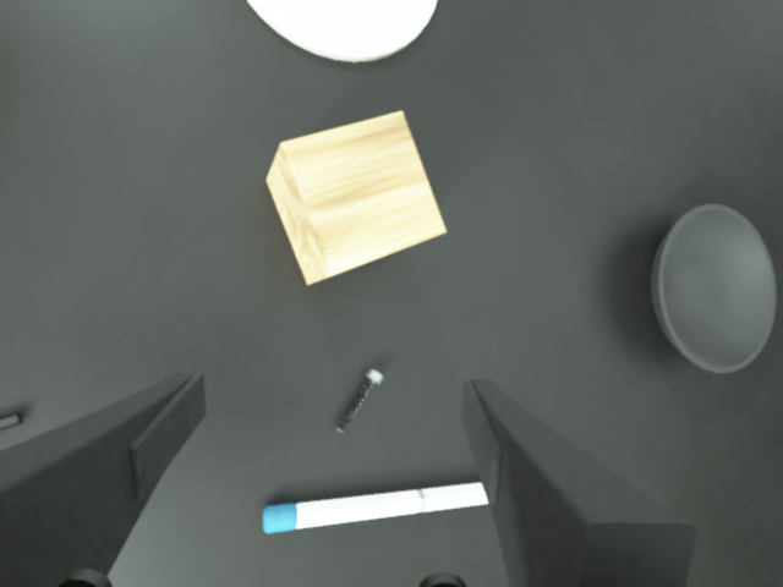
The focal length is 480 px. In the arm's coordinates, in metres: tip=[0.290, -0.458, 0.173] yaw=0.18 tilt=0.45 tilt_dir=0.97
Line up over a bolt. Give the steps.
Bolt: at (363, 393)
Where the gripper would land: (284, 365)
Gap right in the picture ≈ 0.032 m
Gap up in the picture ≈ -0.012 m
Picture right, in the arm's axes = (cos(yaw), sin(yaw)) = (cos(0.18), sin(0.18)) = (0.984, 0.179)
Picture up, in the arm's axes = (-sin(yaw), cos(yaw)) = (-0.179, 0.984)
Move = gap right * picture right + gap up * picture up = 0.032 * (0.984, 0.179) + (-0.012) * (-0.179, 0.984) = (0.034, -0.006) m
New position = tip + move = (0.290, -0.458) + (0.034, -0.006) = (0.324, -0.464) m
Distance to move = sqrt(0.034^2 + (-0.006)^2) = 0.035 m
Lined up before the move (within 0.02 m)? 0.035 >= 0.02, so no
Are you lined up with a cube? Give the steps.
Cube: at (352, 195)
Where the gripper would land: (284, 365)
Gap right in the picture ≈ 0.013 m
Gap up in the picture ≈ 0.062 m
Picture right, in the arm's axes = (cos(yaw), sin(yaw)) = (cos(0.18), sin(0.18)) = (0.984, 0.179)
Picture up, in the arm's axes = (-sin(yaw), cos(yaw)) = (-0.179, 0.984)
Move = gap right * picture right + gap up * picture up = 0.013 * (0.984, 0.179) + 0.062 * (-0.179, 0.984) = (0.002, 0.063) m
New position = tip + move = (0.290, -0.458) + (0.002, 0.063) = (0.292, -0.395) m
Distance to move = sqrt(0.002^2 + 0.063^2) = 0.063 m
Lined up (within 0.02 m)? 0.063 >= 0.02, so no
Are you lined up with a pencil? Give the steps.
Pencil: at (370, 506)
Where the gripper would land: (284, 365)
Gap right in the picture ≈ 0.035 m
Gap up in the picture ≈ -0.057 m
Picture right, in the arm's axes = (cos(yaw), sin(yaw)) = (cos(0.18), sin(0.18)) = (0.984, 0.179)
Picture up, in the arm's axes = (-sin(yaw), cos(yaw)) = (-0.179, 0.984)
Move = gap right * picture right + gap up * picture up = 0.035 * (0.984, 0.179) + (-0.057) * (-0.179, 0.984) = (0.045, -0.050) m
New position = tip + move = (0.290, -0.458) + (0.045, -0.050) = (0.335, -0.508) m
Distance to move = sqrt(0.045^2 + (-0.050)^2) = 0.067 m
Lined up (within 0.02 m)? 0.067 >= 0.02, so no
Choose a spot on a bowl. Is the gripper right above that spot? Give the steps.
Bowl: at (715, 289)
Where the gripper would land: (284, 365)
Gap right in the picture ≈ 0.250 m
Gap up in the picture ≈ 0.044 m
Picture right, in the arm's axes = (cos(yaw), sin(yaw)) = (cos(0.18), sin(0.18)) = (0.984, 0.179)
Picture up, in the arm's axes = (-sin(yaw), cos(yaw)) = (-0.179, 0.984)
Move = gap right * picture right + gap up * picture up = 0.250 * (0.984, 0.179) + 0.044 * (-0.179, 0.984) = (0.238, 0.088) m
New position = tip + move = (0.290, -0.458) + (0.238, 0.088) = (0.528, -0.370) m
Distance to move = sqrt(0.238^2 + 0.088^2) = 0.254 m
Lined up (within 0.02 m)? 0.254 >= 0.02, so no
